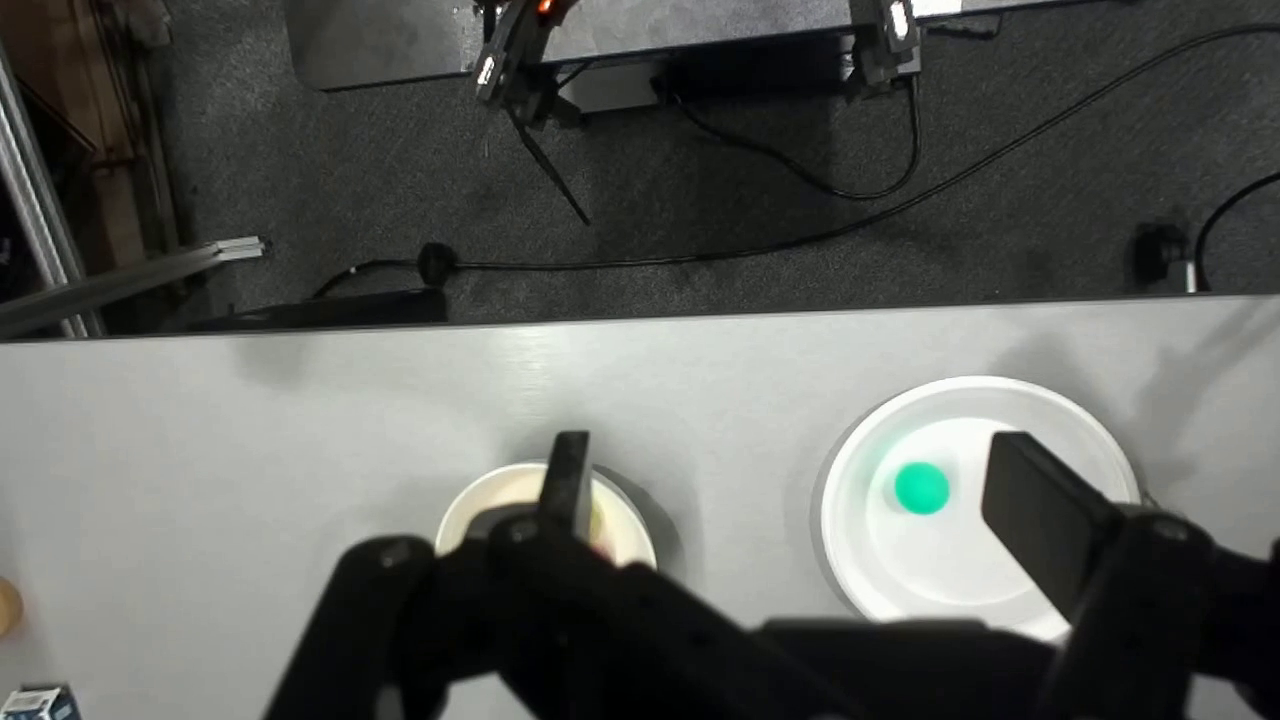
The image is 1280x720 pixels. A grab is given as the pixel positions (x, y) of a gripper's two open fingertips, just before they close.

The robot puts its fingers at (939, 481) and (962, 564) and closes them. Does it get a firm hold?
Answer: No

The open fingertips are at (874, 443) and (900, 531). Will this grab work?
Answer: No

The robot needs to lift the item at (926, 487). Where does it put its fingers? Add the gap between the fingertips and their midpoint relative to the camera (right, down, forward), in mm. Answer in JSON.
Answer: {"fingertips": [[881, 495], [951, 464]], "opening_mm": 57, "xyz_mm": [211, 91, 567]}

